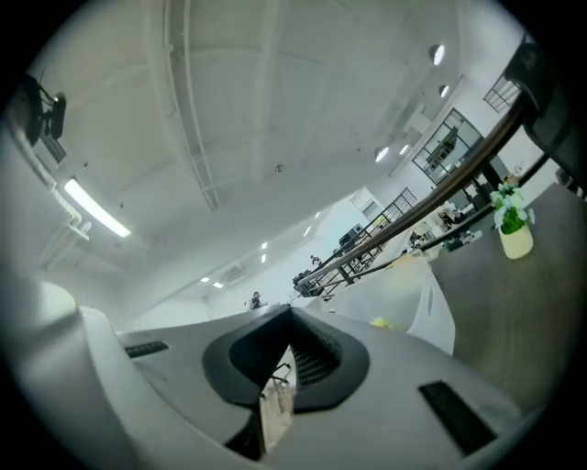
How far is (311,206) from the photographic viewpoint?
3.29m

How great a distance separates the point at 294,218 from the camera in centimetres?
305.1

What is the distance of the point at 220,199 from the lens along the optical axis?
2.67 metres

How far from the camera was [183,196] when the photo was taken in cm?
199.3

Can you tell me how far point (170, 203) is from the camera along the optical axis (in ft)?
6.17

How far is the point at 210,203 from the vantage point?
2493mm

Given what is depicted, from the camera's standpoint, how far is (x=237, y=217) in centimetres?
273.6
